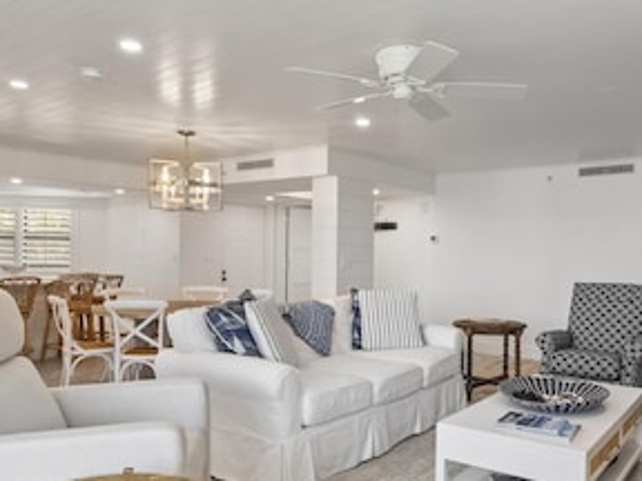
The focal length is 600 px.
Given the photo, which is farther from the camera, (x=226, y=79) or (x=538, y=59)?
(x=226, y=79)

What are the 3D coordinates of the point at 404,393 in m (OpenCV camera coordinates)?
(0.55, 0.99, 3.81)

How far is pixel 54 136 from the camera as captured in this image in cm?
605

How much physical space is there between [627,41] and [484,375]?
3.95 metres

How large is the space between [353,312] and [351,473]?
1382mm

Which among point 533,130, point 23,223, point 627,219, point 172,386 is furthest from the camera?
point 23,223

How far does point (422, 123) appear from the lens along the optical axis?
4.94m

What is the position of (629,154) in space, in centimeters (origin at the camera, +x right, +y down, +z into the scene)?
(329, -91, 606)

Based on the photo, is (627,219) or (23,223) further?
(23,223)

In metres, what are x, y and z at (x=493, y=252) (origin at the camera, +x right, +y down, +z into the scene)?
(2.22, 0.16, 7.43)

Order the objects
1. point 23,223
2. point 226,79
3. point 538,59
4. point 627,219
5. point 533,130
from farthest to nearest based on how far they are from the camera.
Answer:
point 23,223
point 627,219
point 533,130
point 226,79
point 538,59

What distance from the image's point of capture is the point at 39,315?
7.11 m

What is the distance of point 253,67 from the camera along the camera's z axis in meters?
3.73

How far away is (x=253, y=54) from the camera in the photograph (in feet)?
11.4

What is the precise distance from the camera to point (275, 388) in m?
3.07

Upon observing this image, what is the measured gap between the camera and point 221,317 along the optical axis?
3573mm

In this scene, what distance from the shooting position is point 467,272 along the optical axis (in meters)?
7.69

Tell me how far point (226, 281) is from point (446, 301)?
3.20 m

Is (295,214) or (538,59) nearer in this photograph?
(538,59)

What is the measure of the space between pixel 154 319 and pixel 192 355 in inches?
61.4

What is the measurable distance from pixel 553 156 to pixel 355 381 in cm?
414

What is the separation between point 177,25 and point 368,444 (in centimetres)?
251

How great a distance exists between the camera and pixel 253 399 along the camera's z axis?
3.16 meters
